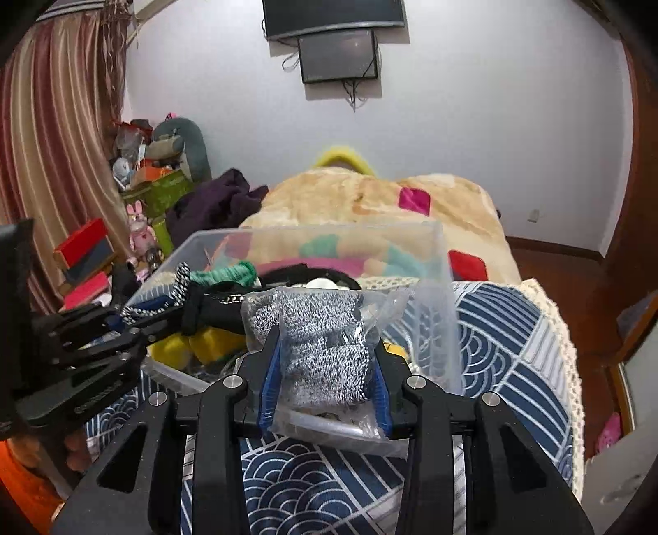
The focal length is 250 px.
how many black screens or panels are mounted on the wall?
there are two black panels on the wall.
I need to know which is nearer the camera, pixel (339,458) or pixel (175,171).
Pixel (339,458)
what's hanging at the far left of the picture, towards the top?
a striped curtain
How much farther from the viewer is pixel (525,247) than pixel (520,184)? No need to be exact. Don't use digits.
Two hundred six millimetres
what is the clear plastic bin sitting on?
a blue and white patterned cloth
